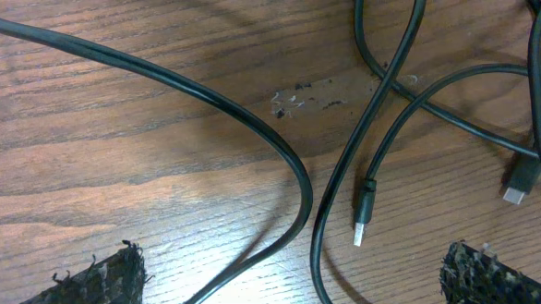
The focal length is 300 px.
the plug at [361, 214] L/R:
Right
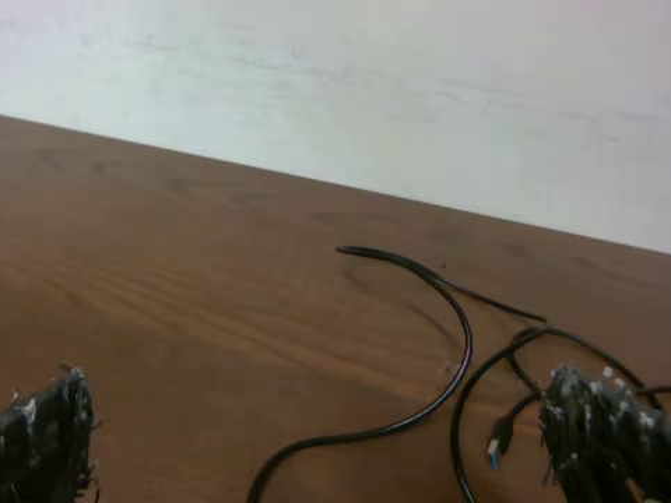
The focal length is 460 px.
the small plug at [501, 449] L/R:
Right
